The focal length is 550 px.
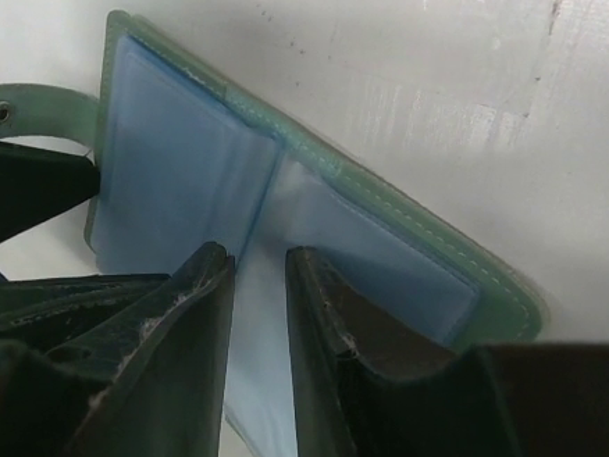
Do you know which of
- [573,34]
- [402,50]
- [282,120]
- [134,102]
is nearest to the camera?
[573,34]

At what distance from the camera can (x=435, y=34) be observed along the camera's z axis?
4.63 inches

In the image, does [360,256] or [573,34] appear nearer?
[573,34]

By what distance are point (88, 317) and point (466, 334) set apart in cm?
9.6

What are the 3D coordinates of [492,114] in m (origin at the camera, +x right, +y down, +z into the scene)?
(0.040, -0.024, 0.115)

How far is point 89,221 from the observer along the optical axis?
0.218 meters

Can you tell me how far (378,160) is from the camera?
0.134 meters

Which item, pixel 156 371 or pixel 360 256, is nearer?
pixel 156 371

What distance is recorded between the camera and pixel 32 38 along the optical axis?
0.707 ft

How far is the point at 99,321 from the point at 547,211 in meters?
0.115

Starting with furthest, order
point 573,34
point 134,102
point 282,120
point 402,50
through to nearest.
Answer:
point 134,102, point 282,120, point 402,50, point 573,34

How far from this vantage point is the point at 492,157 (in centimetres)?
11.8

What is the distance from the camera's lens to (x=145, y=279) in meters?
0.163

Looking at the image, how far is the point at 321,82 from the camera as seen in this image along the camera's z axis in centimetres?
13.8

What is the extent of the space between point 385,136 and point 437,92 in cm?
1.7

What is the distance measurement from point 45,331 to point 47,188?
0.080 m

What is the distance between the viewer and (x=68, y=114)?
7.80 inches

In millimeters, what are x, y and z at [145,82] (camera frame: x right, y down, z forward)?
(-53, -48, 174)

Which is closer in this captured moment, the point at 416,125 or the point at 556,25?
the point at 556,25

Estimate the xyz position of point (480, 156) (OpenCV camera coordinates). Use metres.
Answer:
(0.038, -0.016, 0.119)

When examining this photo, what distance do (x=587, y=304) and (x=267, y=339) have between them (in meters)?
0.089

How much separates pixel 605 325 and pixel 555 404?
0.312ft

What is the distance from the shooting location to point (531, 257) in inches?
4.66
